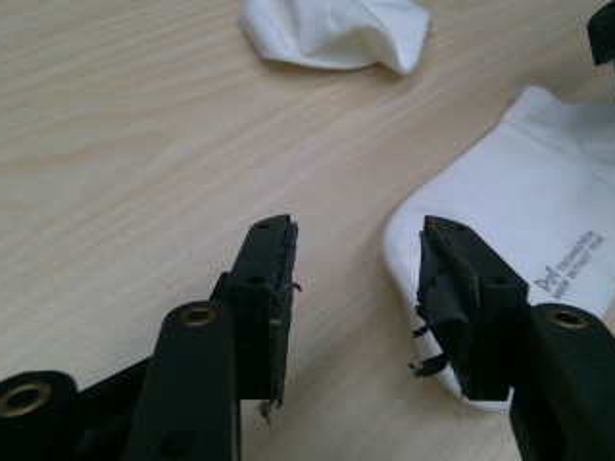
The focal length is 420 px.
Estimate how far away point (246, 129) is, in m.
0.175
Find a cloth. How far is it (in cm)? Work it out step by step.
Pixel: (327, 33)
Edge pixels: (246, 36), (423, 36)
Apparent size = 423 − 246 = 177 px
Actual size ≈ 8.7 cm
Distance from the camera = focal length × actual size / apparent size = 420 × 8.7 / 177 = 20.6 cm
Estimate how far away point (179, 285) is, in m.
0.134
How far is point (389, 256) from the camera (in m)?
0.147
